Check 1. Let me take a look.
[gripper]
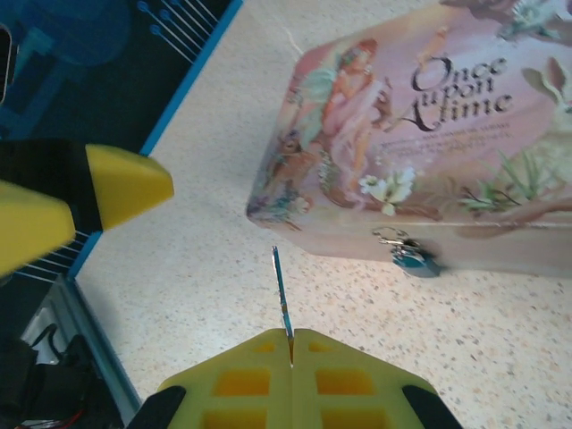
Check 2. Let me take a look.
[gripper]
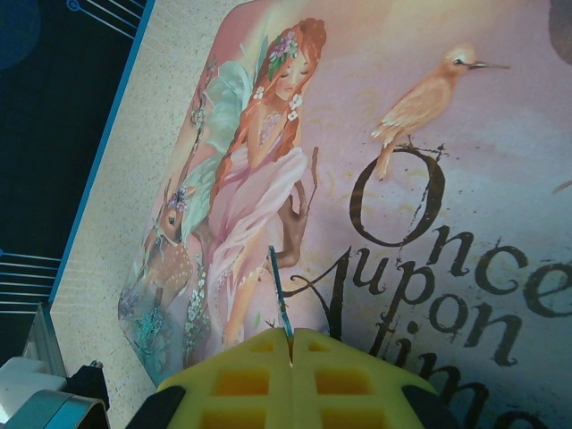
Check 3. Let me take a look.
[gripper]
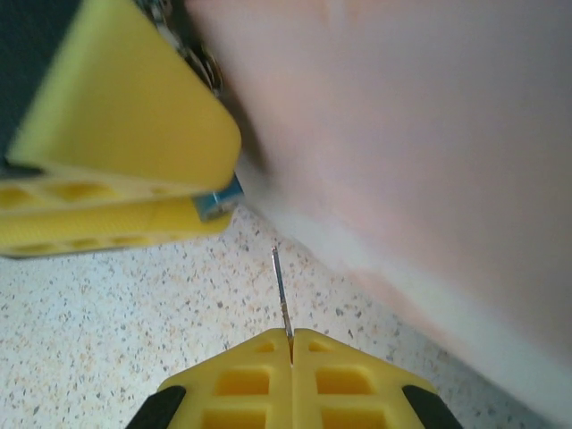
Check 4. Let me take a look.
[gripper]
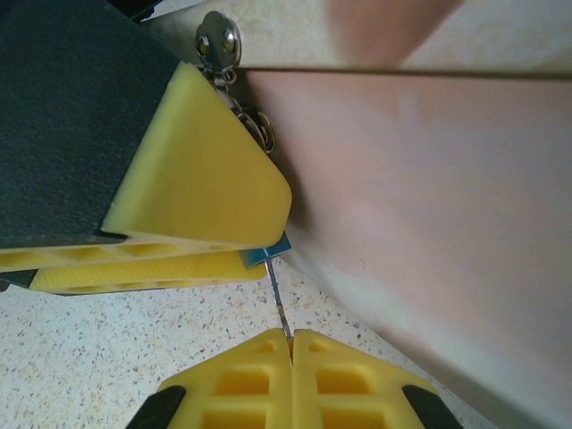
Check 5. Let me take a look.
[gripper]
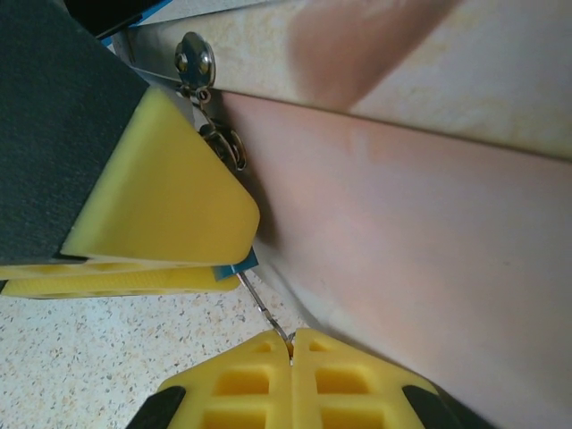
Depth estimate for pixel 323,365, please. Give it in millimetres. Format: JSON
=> {"value_mm": 71}
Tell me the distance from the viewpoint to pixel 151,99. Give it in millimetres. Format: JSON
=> {"value_mm": 64}
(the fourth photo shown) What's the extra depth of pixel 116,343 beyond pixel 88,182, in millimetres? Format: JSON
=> {"value_mm": 180}
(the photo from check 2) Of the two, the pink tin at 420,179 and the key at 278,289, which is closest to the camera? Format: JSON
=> {"value": "pink tin"}
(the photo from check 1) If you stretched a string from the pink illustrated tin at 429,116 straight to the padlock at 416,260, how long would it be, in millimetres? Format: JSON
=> {"value_mm": 92}
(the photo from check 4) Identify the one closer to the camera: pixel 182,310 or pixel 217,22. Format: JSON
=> {"value": "pixel 217,22"}
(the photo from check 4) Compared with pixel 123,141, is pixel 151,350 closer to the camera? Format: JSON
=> {"value": false}
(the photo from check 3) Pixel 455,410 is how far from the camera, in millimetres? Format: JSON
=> {"value_mm": 142}
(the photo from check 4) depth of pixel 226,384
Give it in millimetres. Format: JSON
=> {"value_mm": 71}
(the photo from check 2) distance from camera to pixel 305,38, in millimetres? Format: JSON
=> {"value_mm": 129}
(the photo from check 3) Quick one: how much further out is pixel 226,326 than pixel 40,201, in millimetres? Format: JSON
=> {"value_mm": 135}
